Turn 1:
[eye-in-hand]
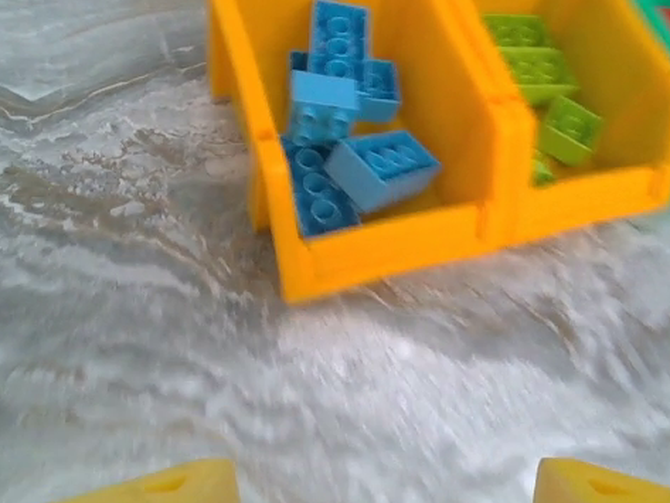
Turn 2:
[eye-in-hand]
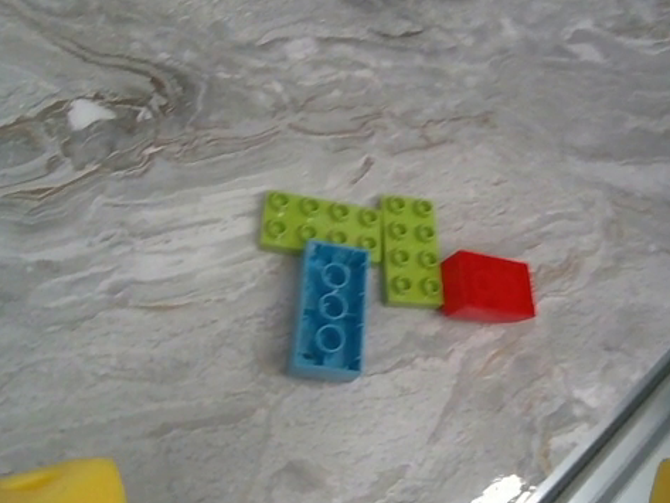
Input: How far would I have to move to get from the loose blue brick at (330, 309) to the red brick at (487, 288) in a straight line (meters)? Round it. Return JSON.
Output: {"result_m": 0.08}
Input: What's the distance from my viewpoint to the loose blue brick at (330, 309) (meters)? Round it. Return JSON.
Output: {"result_m": 0.27}
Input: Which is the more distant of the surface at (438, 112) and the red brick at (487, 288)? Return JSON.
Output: {"result": "surface at (438, 112)"}
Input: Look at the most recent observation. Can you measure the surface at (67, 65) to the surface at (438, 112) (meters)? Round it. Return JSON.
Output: {"result_m": 0.22}
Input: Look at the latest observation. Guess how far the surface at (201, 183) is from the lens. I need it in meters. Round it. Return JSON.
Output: {"result_m": 0.30}
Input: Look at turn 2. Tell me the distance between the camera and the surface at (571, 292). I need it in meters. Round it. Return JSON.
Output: {"result_m": 0.33}
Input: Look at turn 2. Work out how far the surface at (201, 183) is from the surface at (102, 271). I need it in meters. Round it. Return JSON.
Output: {"result_m": 0.07}
